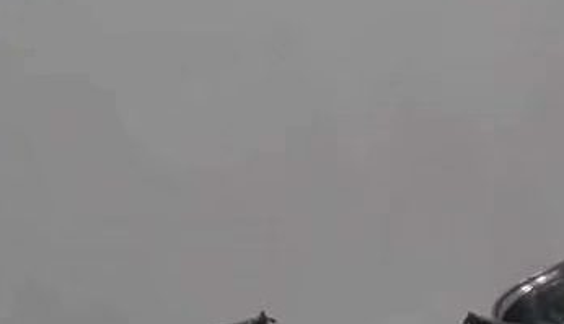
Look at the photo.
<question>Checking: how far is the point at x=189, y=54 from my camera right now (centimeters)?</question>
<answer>72.8 centimeters</answer>
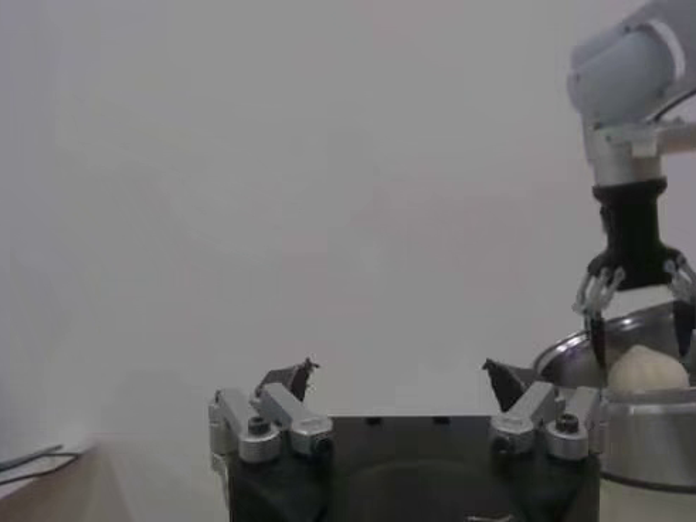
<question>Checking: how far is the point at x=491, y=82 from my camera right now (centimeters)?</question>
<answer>69.3 centimeters</answer>
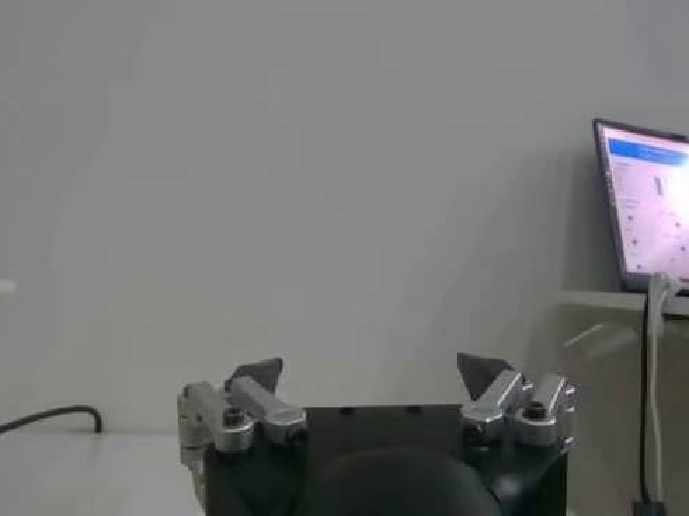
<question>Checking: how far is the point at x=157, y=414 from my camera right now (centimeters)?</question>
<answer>57.3 centimeters</answer>
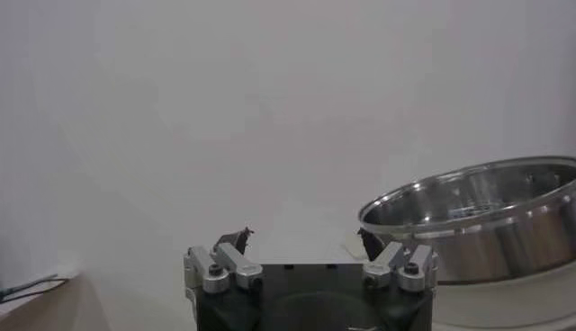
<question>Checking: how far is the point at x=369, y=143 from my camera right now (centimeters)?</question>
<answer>74.1 centimeters</answer>
